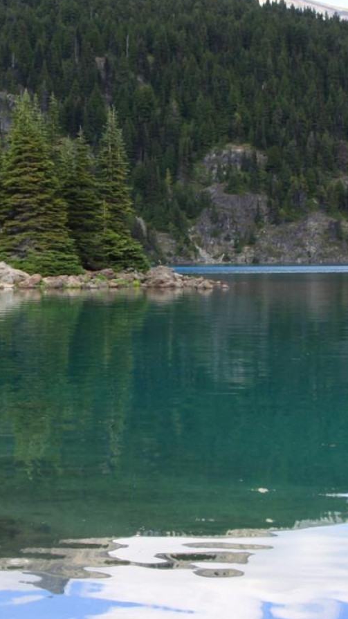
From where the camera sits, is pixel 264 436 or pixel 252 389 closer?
pixel 264 436

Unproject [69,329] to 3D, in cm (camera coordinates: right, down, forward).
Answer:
(-427, 82, 4170)

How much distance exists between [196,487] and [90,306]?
44754mm

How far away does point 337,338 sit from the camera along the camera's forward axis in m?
38.2

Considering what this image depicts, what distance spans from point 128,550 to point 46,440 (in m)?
7.16

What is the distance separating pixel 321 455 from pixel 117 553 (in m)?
6.58

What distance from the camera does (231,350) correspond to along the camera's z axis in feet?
110

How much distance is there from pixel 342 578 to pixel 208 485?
14.4ft

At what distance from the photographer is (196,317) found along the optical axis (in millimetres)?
50251

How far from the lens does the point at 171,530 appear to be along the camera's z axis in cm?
1210

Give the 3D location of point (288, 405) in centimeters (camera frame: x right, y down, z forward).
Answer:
(247, 206, 2203)

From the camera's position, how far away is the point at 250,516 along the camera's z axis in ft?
41.9

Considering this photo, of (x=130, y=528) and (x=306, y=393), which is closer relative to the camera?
(x=130, y=528)

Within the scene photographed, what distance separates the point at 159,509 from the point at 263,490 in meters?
1.81

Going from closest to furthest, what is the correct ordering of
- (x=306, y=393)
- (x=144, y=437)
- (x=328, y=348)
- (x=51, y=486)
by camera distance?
(x=51, y=486) < (x=144, y=437) < (x=306, y=393) < (x=328, y=348)

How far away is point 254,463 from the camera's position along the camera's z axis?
53.2 feet

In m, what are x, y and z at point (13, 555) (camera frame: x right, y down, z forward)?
(-1.71, 2.61, 10.96)

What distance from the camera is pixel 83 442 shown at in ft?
58.9

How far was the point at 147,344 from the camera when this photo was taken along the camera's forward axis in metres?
35.4

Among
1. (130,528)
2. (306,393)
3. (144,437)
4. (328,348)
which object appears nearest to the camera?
(130,528)

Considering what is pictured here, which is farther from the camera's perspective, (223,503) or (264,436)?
(264,436)

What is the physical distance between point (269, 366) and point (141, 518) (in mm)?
16813

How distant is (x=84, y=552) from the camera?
11.1 m
